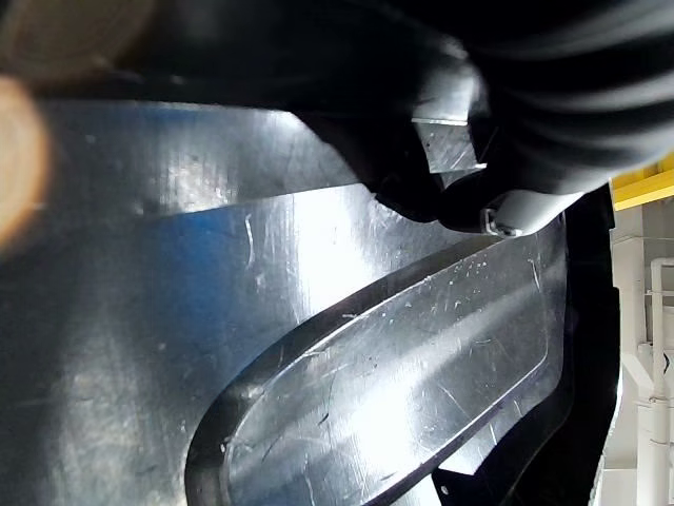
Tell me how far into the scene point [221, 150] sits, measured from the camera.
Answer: About 2.4in from the camera.
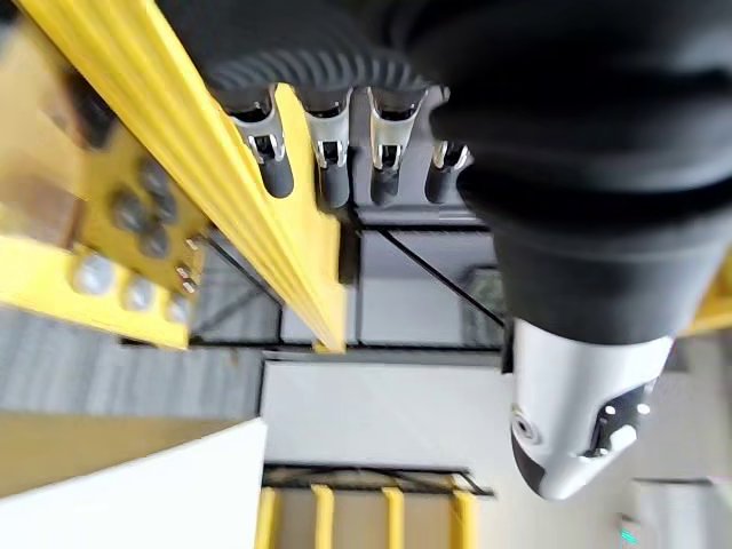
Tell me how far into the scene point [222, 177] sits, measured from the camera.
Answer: About 8.3in from the camera.
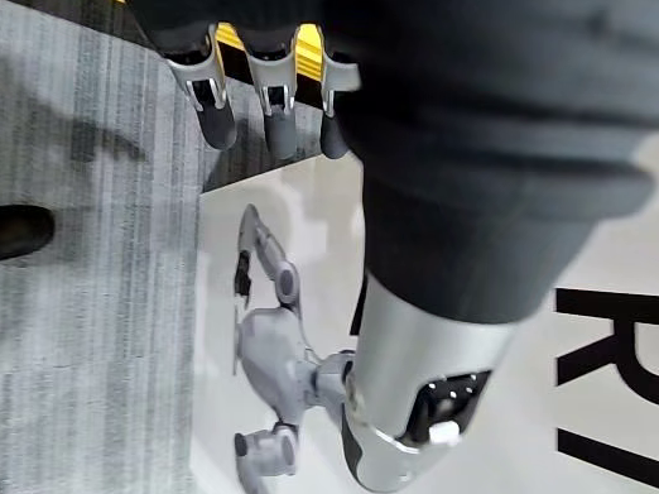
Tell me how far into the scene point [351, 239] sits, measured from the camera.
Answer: About 12.7in from the camera.
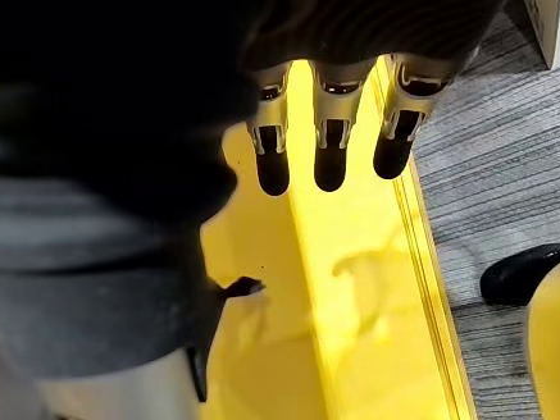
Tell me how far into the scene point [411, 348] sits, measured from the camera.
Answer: About 15.2in from the camera.
